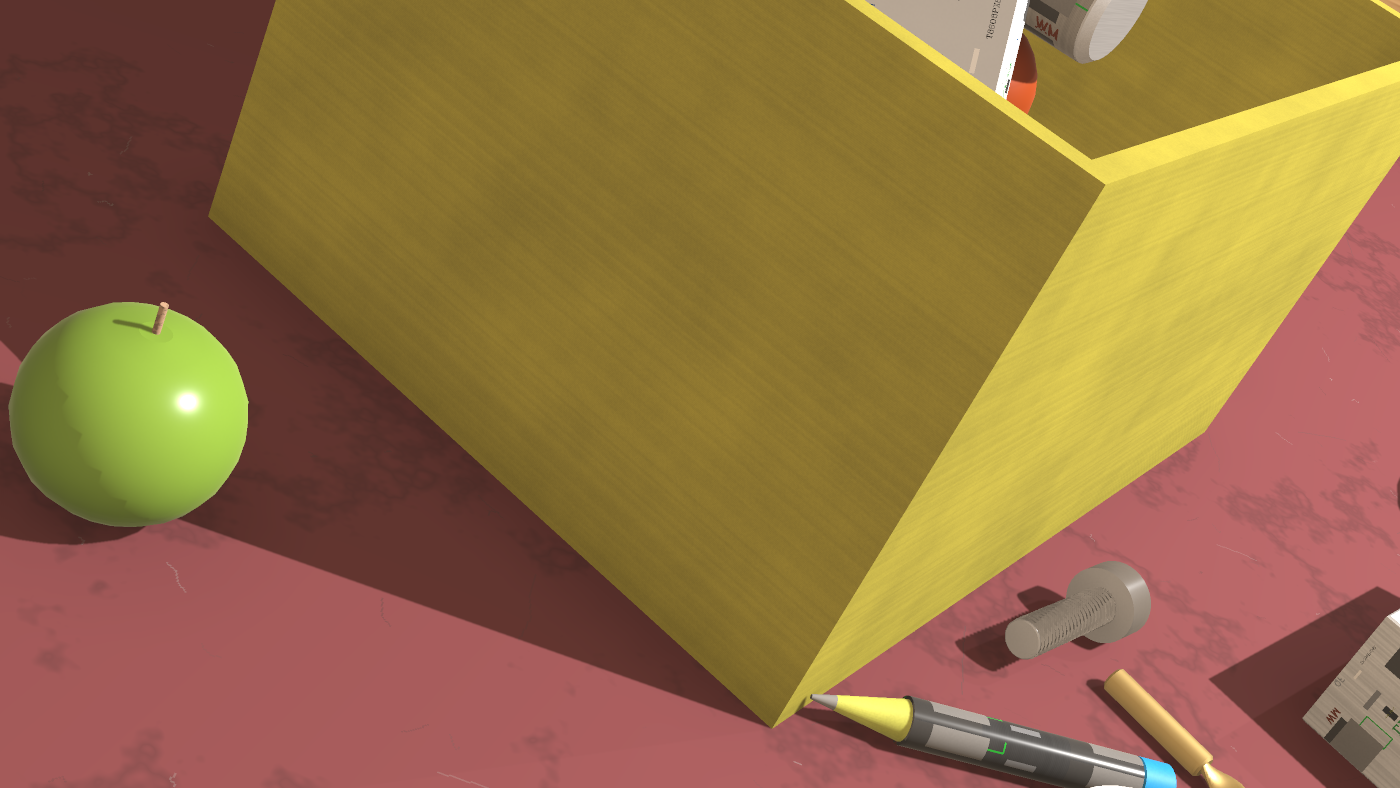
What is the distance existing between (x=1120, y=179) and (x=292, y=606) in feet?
0.912

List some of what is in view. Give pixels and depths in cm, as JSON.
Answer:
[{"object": "bolt", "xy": [1085, 611], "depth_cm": 70.8}]

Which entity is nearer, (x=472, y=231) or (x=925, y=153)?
(x=925, y=153)

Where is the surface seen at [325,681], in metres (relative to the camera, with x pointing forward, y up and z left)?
(0.548, -0.085, 0.111)

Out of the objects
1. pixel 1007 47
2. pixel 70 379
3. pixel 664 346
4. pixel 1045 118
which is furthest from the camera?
pixel 1045 118

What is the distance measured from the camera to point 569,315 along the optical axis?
2.040 feet

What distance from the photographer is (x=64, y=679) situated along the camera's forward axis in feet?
1.669

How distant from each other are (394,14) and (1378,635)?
44.3cm

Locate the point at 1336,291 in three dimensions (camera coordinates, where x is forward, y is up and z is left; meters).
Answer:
(1.166, 0.065, -0.403)

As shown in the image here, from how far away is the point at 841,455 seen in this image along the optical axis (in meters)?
0.571

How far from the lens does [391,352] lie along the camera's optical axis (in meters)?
0.676

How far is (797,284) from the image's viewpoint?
1.856 feet

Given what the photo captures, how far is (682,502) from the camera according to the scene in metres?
0.612

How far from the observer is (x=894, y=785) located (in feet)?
2.018

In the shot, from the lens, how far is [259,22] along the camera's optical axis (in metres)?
0.863

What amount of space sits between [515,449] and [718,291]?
11.1cm

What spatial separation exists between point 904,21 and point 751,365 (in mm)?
154

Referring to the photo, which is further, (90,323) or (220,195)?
(220,195)
